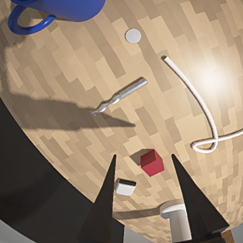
(1) Camera-wise, the cube at (152, 163) or the plug at (125, 187), which is closer?
Solution: the cube
(2) The coin at (133, 35) and the surface at (240, 205): which of them is farther from the lens?
Solution: the surface at (240, 205)
(3) What is the depth value of the surface at (167, 122)?
Solution: 21.1 cm
(4) Given 15 cm, is the surface at (140, 197) nearer the camera than that? True or false?
Solution: false
(5) Which has the larger depth value, the surface at (195, 38) or the surface at (69, 151)?
Solution: the surface at (69, 151)
